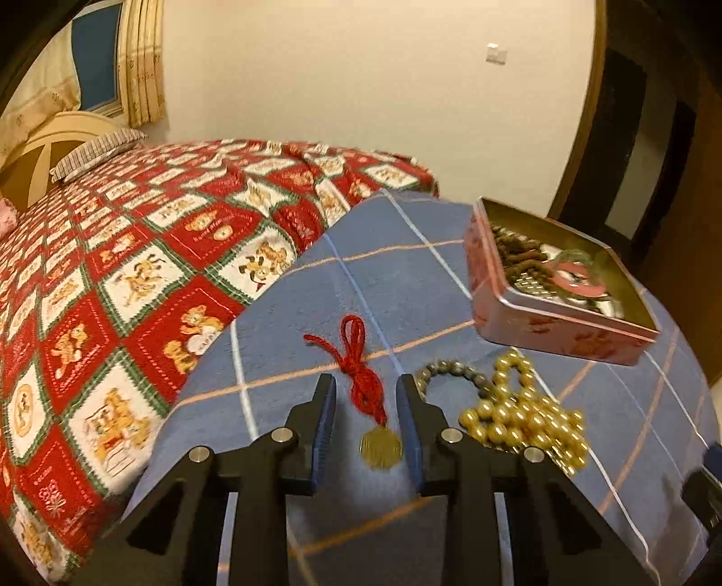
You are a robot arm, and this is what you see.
The spot at pixel (156,257) appears at a camera distance of 8.4 inches.
Between the spot at pixel (585,394) and the spot at pixel (266,183), the lens is nearest to the spot at pixel (585,394).
The image puts the spot at pixel (187,353) at a depth of 6.6 inches.
Looking through the camera, the spot at pixel (381,536) is about 3.8 inches away.
Seen from the camera, the spot at pixel (237,457) lies at a depth of 2.5 inches.
Seen from the camera, the spot at pixel (493,245) lies at a depth of 7.4 inches.
